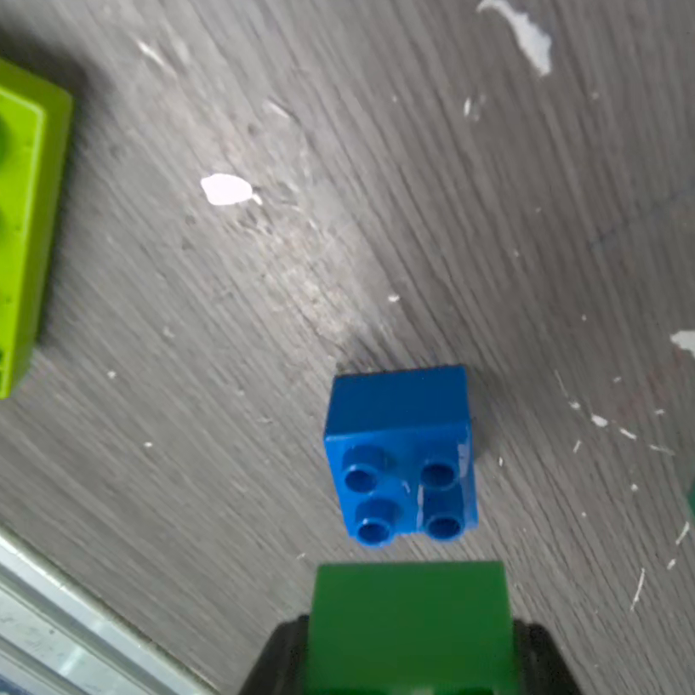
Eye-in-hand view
From the image, the width of the blue brick is estimated at three centimetres.
The depth of the blue brick is twelve centimetres.
